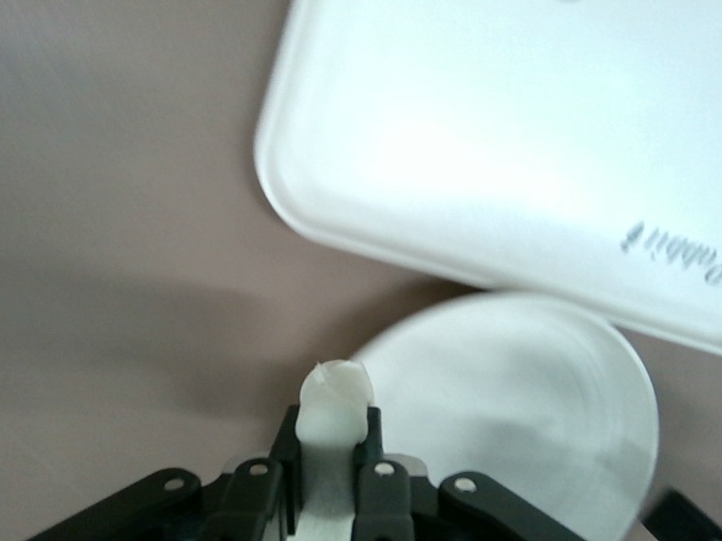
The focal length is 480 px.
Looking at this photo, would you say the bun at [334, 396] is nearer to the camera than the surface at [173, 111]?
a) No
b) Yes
b
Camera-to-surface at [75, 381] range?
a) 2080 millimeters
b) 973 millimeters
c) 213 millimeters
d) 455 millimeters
c
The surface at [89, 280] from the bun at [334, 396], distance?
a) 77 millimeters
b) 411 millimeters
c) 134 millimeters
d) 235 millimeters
c
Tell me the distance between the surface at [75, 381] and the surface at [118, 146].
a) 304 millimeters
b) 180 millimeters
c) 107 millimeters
c
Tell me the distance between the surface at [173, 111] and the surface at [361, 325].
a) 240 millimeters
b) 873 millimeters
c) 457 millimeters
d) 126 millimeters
d
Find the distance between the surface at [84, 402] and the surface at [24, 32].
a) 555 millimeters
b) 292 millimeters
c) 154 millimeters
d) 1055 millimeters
c
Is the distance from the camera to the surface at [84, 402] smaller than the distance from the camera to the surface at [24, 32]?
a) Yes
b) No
b
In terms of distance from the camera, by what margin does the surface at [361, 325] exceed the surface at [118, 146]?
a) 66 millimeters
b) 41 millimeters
b
